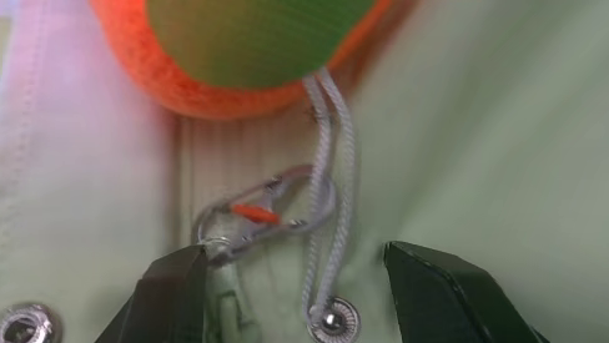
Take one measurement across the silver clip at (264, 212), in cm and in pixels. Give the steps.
Actual size: about 1.2 cm
Edges: (253, 186), (275, 236)
Size in the image = sqrt((275 - 253)^2 + (236 - 186)^2) = 55 px
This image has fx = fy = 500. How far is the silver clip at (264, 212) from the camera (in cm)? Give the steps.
Distance from the camera = focal length * actual size / size in the image = 500 * 1.2 / 55 = 10.9 cm
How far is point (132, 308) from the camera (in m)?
0.074
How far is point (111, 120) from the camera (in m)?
0.108
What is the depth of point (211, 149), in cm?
11.3
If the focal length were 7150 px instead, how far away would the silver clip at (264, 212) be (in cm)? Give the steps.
Distance from the camera = focal length * actual size / size in the image = 7150 * 1.2 / 55 = 156.0 cm
